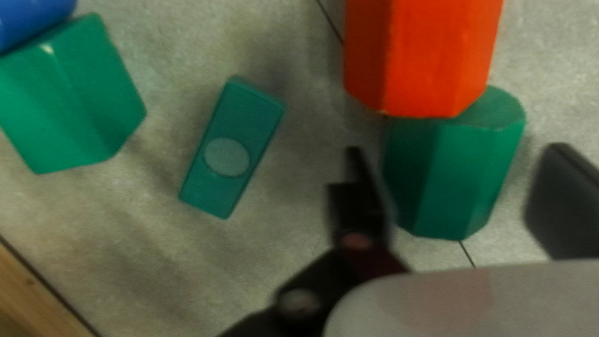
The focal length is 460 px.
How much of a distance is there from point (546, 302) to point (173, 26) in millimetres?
133

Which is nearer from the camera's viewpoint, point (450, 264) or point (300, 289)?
point (300, 289)

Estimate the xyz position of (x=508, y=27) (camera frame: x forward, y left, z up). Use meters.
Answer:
(0.142, -0.063, 0.043)

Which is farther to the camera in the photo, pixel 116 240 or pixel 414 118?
pixel 116 240

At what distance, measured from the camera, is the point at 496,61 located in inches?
5.84

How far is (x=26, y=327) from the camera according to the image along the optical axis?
0.22 meters

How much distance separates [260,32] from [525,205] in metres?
0.11

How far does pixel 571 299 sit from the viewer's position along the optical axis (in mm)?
77

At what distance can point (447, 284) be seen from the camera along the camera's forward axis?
81 mm

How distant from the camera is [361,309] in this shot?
7.7cm

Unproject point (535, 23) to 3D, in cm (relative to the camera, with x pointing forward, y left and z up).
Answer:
(14.1, -7.1, 4.4)

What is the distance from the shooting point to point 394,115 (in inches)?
4.88

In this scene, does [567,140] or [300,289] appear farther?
[567,140]

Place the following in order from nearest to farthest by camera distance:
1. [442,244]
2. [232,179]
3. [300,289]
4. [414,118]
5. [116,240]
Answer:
[300,289]
[414,118]
[232,179]
[442,244]
[116,240]

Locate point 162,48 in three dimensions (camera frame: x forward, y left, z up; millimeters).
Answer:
(159, 47, 41)

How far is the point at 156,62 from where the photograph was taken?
0.532ft

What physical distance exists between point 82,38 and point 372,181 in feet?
0.33

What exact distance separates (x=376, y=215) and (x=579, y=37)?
86 millimetres

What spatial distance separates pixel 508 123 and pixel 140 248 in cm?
16.5

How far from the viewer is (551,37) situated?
5.62 inches

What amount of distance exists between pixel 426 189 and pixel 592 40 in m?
0.07

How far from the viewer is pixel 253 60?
157 millimetres

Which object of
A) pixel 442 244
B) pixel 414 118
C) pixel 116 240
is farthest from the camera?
pixel 116 240
